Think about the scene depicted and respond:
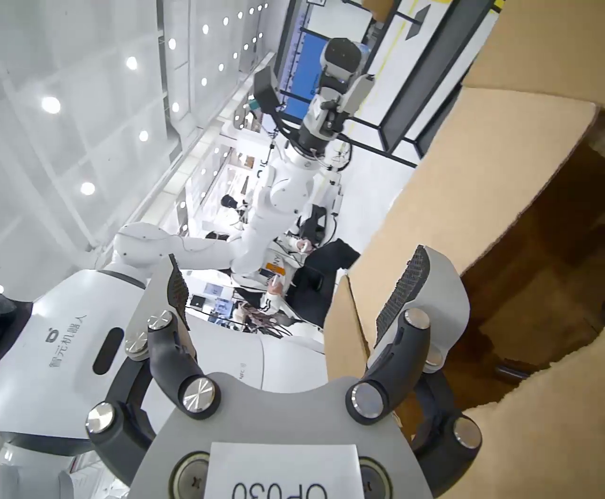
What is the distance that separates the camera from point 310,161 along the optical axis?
384 mm

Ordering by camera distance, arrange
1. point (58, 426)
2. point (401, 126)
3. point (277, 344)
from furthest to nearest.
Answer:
point (401, 126)
point (277, 344)
point (58, 426)

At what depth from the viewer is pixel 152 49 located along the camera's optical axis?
3834 millimetres

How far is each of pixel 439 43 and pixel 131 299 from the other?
1547 millimetres

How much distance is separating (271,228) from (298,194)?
0.408ft

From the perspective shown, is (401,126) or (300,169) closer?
(300,169)

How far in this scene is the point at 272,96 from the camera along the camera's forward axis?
308mm

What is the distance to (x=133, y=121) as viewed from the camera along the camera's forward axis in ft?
13.242

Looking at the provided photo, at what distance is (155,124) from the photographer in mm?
4463

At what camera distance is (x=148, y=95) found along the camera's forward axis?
13.486 feet

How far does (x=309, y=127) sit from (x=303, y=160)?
0.054 m

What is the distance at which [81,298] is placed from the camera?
36.8 centimetres

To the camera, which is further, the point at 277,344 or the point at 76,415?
the point at 277,344

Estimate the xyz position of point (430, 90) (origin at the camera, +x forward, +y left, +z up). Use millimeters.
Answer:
(962, -651, 698)

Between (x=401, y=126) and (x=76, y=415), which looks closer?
(x=76, y=415)

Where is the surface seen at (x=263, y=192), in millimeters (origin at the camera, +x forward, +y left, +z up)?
(463, 53, 104)

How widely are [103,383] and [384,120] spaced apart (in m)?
1.719

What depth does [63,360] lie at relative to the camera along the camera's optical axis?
307 millimetres

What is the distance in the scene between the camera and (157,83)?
4194mm

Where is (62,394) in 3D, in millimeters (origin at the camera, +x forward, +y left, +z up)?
(290, 308, -206)

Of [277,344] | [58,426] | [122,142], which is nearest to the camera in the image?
[58,426]

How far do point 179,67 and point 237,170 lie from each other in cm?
231.6

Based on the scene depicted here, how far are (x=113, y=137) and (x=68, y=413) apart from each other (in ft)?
15.896
